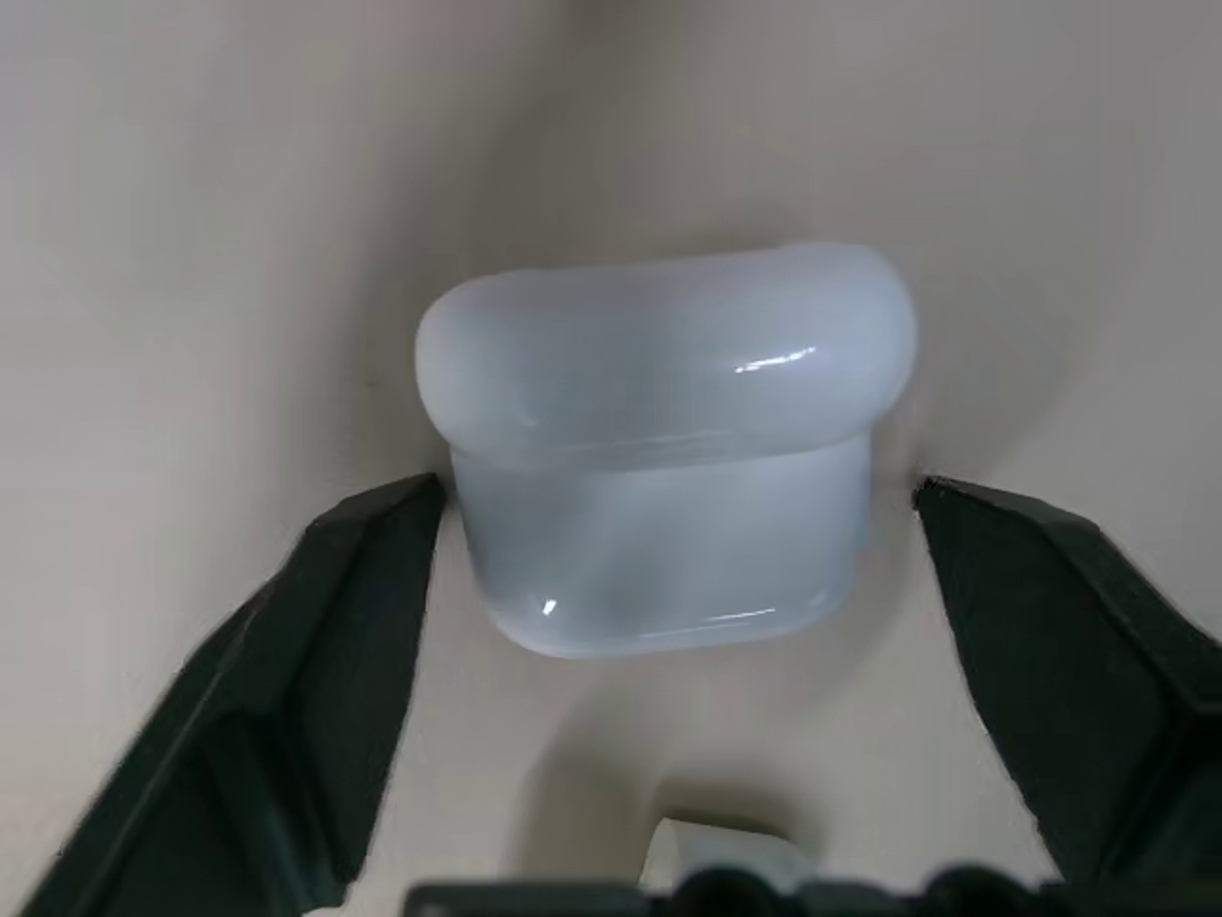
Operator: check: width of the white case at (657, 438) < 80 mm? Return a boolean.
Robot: True
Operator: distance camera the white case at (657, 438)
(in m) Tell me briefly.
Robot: In camera coordinates, the white case at (657, 438) has a depth of 0.075 m.
